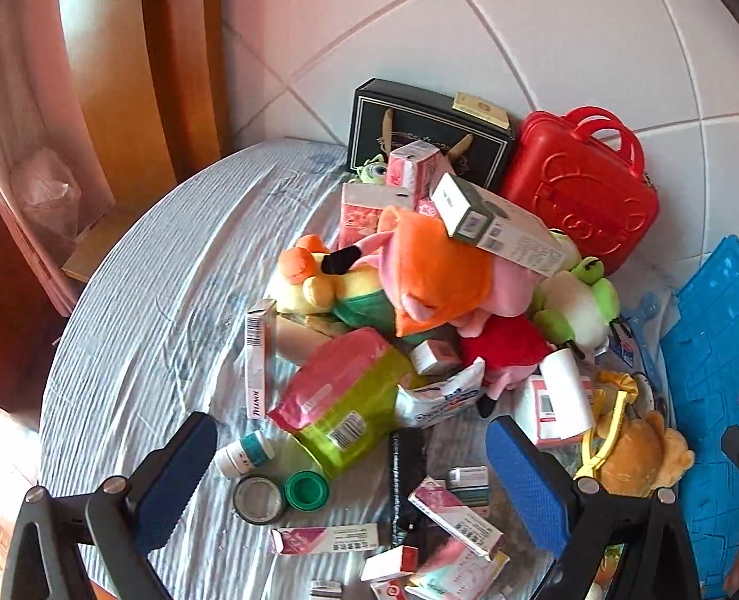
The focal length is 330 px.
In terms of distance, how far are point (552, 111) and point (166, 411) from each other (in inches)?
32.42

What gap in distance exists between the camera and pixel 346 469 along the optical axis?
31.6 centimetres

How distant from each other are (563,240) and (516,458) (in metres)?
0.449

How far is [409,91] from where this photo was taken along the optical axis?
0.506 m

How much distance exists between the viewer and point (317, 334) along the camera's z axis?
0.361 m

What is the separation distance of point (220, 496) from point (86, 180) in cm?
117.0

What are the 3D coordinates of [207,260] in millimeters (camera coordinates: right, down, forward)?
(-242, -63, 449)

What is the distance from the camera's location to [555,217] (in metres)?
0.505

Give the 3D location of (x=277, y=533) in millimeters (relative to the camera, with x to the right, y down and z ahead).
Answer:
(-87, 226, 249)

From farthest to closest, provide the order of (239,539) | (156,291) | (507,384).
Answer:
(156,291)
(507,384)
(239,539)

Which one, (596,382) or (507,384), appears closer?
(507,384)

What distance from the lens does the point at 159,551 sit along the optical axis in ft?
0.713

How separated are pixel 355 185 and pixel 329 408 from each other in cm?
27.6

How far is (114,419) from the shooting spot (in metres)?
0.291

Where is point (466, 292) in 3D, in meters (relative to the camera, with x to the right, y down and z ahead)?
(0.089, -0.008, 0.293)

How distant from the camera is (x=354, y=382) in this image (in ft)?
1.053

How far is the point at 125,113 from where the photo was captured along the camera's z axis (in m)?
0.507

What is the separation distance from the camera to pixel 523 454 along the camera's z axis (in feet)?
0.270

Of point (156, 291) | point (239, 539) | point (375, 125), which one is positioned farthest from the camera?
point (375, 125)

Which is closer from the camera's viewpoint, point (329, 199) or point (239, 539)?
point (239, 539)

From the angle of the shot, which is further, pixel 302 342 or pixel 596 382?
pixel 596 382

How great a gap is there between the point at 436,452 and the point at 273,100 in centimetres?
75.6

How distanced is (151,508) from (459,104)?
0.606 m
